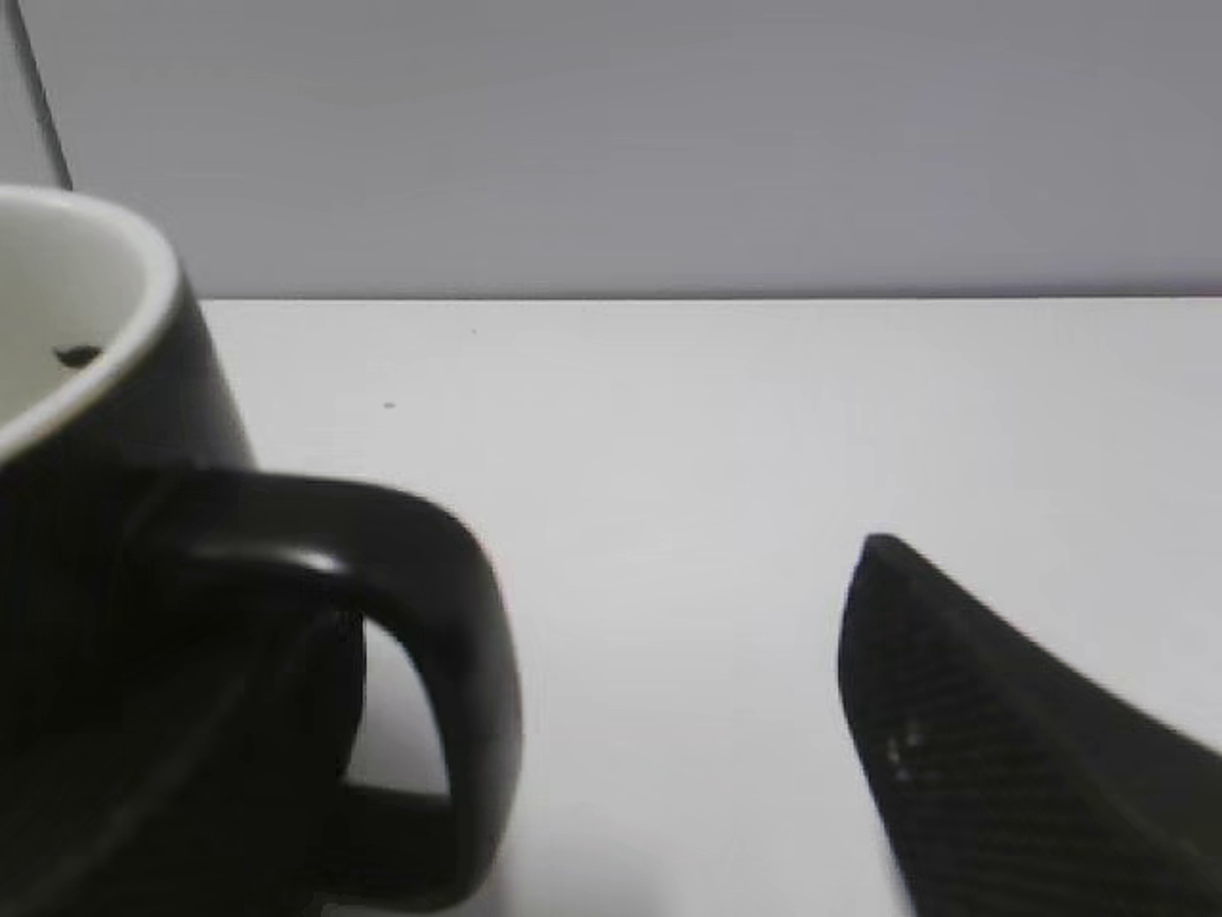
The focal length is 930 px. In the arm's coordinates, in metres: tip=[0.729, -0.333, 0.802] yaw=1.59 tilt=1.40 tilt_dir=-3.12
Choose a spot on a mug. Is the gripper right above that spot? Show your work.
Mug: pixel (115, 572)
Going straight down, the gripper lands at: (611, 780)
Offset right in the picture ≈ -0.041 m
Offset up in the picture ≈ -0.026 m (measured in the arm's xy plane; from this camera angle, the point appears above the landing spot)
Picture right, in the arm's axes = (cos(yaw), sin(yaw)) = (cos(1.59), sin(1.59)) = (-0.019, 1.000)
Picture up, in the arm's axes = (-sin(yaw), cos(yaw)) = (-1.000, -0.019)
Move = offset right × picture right + offset up × picture up = -0.041 × (-0.019, 1.000) + (-0.026) × (-1.000, -0.019) = (0.027, -0.041) m
Goal = tip + move = (0.729, -0.333) + (0.027, -0.041) = (0.756, -0.374) m
Distance to move = √(0.027² + (-0.041)²) = 0.049 m
Lined up (within 0.02 m)? 0.049 ≥ 0.02, so no
